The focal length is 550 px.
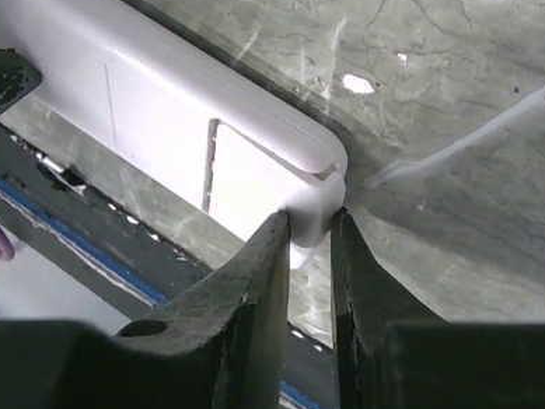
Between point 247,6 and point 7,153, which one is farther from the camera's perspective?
point 7,153

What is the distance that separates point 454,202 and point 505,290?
0.031 m

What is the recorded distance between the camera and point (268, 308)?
10.1 centimetres

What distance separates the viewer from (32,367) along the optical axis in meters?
0.035

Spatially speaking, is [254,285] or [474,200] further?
[474,200]

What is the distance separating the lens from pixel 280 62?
13.7cm

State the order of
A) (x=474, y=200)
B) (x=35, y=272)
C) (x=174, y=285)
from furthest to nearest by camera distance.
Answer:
(x=35, y=272) → (x=174, y=285) → (x=474, y=200)

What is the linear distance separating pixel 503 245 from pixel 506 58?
0.174 feet

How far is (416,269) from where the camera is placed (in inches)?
6.35

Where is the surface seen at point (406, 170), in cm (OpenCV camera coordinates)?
(3.4, -0.9, 13.6)

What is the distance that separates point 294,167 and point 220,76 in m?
0.030

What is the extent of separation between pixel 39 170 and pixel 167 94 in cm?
16.0

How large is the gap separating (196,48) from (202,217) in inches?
3.43

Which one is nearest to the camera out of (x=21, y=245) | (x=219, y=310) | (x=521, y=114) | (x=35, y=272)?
(x=219, y=310)

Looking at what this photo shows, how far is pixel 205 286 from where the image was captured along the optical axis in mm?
96

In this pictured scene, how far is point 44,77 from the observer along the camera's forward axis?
174 millimetres

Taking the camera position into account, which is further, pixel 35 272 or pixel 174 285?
pixel 35 272

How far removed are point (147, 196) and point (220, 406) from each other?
0.586ft

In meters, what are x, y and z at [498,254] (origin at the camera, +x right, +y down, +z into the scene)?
(0.058, 0.013, 0.137)

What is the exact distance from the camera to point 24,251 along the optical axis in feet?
1.288

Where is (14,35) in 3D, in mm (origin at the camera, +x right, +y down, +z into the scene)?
(-76, -50, 167)

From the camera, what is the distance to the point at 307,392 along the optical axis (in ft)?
0.902

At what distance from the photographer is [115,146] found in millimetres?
178
